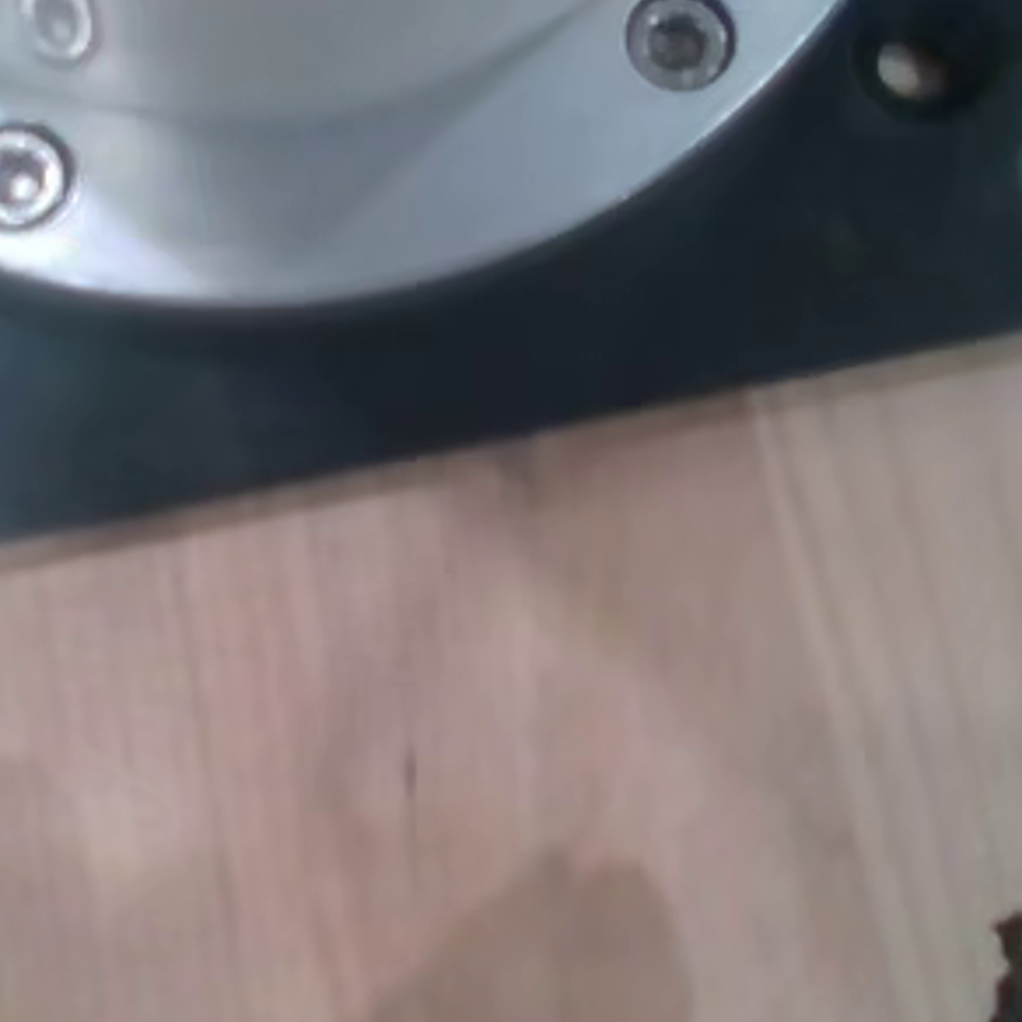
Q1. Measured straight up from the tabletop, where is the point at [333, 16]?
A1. about 1.0 inches

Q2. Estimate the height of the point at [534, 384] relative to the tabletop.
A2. about 0.0 inches

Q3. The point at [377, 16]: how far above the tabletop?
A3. about 0.9 inches

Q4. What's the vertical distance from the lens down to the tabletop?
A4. about 6.9 inches

